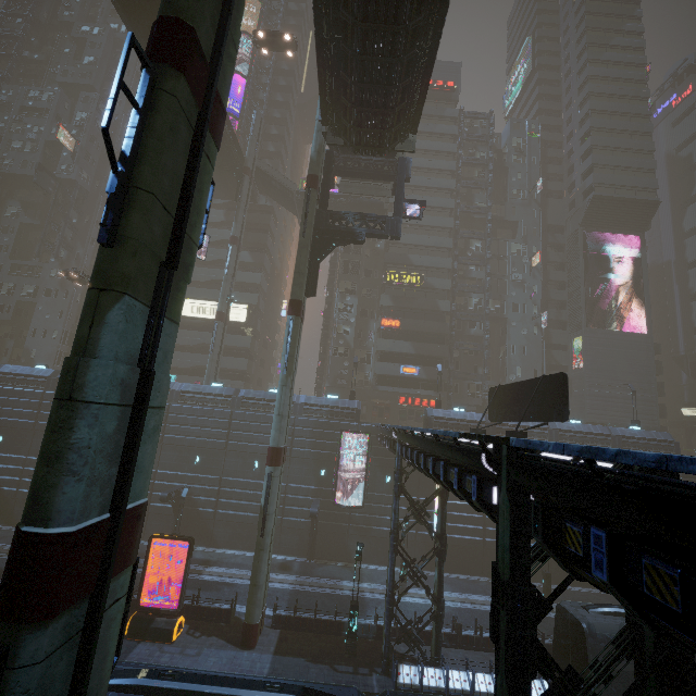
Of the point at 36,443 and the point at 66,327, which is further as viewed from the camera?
the point at 66,327

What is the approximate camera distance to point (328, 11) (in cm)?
1514

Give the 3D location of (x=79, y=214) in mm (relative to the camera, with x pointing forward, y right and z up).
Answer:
(52062, -40104, 19930)

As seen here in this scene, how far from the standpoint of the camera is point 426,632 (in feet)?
66.0

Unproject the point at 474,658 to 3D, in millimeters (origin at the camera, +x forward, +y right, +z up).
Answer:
(19266, 7014, -17189)

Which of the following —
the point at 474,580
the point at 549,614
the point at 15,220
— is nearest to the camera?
the point at 549,614

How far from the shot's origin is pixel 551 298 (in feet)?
165

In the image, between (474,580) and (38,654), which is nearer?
(38,654)

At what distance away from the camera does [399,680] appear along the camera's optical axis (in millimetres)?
16516

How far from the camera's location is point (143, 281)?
605 cm

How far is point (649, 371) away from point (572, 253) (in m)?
18.7

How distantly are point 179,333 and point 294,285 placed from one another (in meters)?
30.7

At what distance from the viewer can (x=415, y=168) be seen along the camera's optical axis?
163ft

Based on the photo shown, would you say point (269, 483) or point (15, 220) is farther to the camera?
point (15, 220)

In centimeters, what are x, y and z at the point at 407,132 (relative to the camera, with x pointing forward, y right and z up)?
(2114, 360, 1311)

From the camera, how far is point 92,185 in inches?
2104

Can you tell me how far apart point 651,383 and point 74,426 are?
194ft

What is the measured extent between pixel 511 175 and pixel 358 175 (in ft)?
121

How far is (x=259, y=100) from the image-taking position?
54188 mm

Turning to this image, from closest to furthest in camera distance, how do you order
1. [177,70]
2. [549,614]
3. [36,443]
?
[177,70]
[549,614]
[36,443]

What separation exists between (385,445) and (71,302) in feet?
168

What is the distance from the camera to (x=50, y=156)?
173ft

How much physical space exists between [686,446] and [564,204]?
1826 inches
